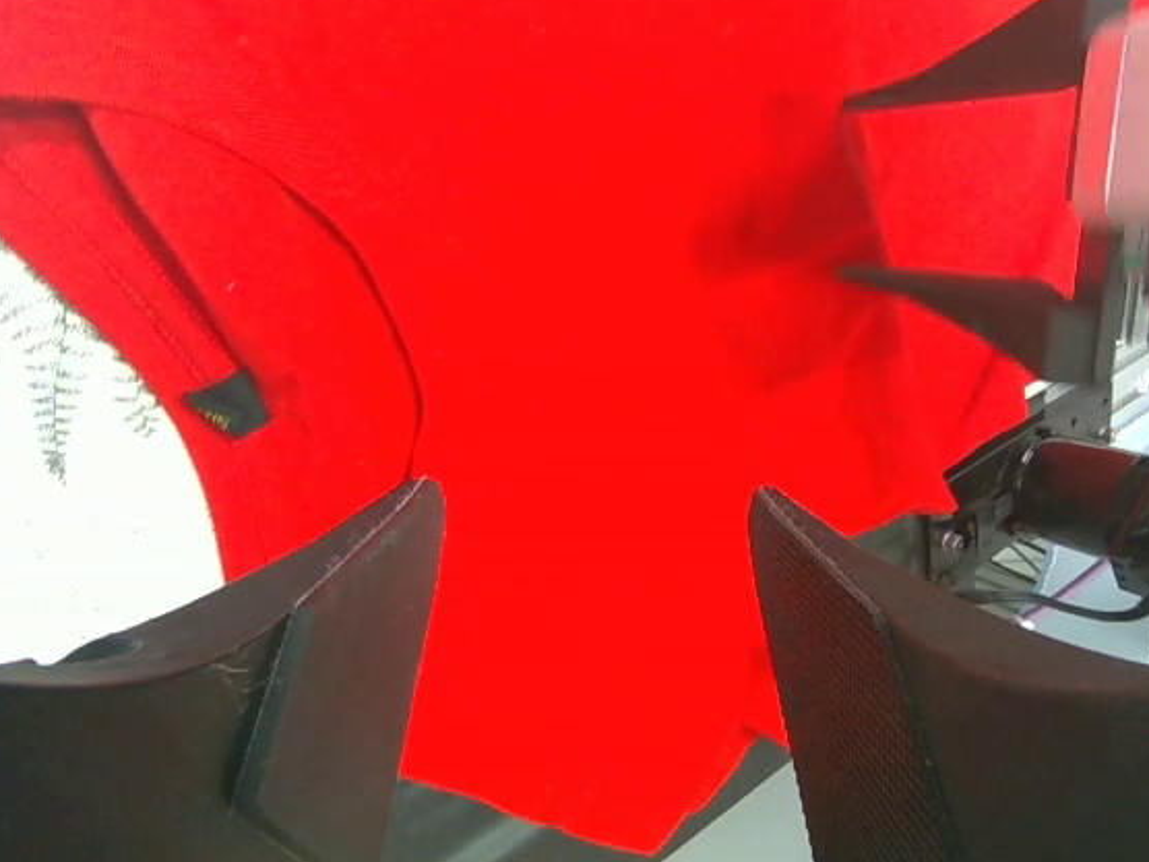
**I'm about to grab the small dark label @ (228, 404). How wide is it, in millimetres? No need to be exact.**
15 millimeters

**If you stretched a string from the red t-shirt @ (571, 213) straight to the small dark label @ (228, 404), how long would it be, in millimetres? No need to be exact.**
122 millimeters

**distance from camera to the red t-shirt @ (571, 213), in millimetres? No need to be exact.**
268 millimeters

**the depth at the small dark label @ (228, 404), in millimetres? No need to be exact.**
216 millimeters

